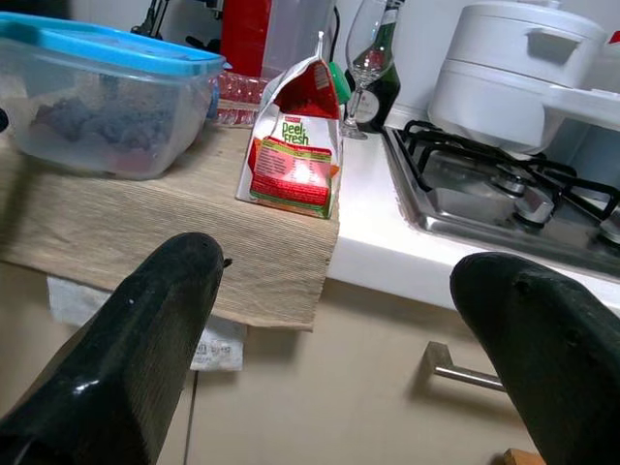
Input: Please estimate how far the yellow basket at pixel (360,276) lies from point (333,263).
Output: Not in view.
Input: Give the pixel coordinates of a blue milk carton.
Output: Not in this picture.
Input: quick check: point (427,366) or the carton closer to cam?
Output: The carton.
